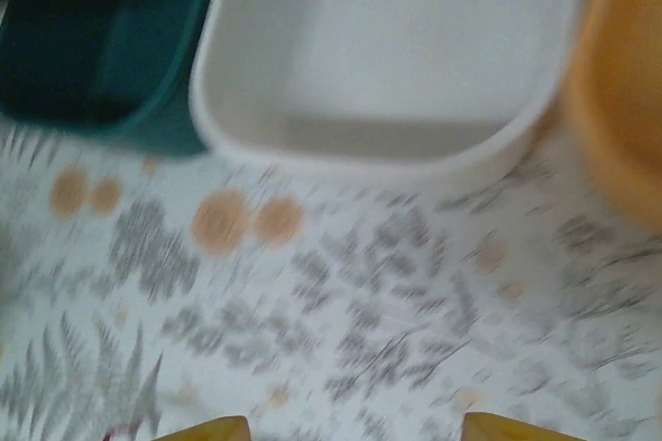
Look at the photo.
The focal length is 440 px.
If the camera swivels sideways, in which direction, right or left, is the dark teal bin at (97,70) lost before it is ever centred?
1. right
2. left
1
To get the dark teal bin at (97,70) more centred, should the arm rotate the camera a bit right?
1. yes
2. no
2
